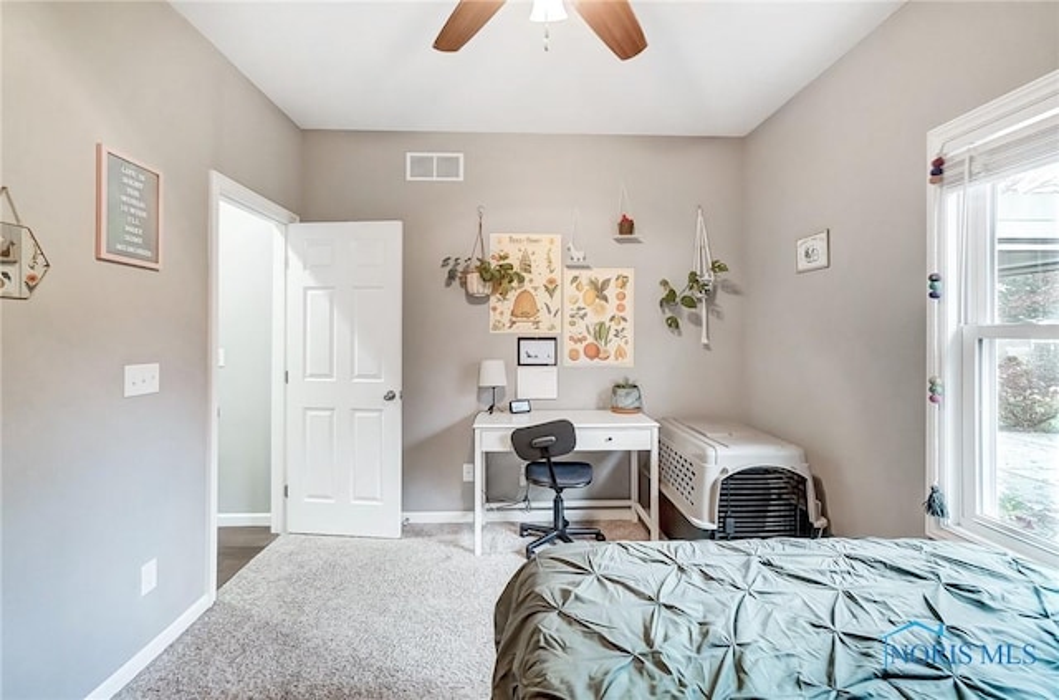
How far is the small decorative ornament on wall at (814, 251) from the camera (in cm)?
236.7
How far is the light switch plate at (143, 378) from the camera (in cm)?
170.1
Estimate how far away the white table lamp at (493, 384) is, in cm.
284.8
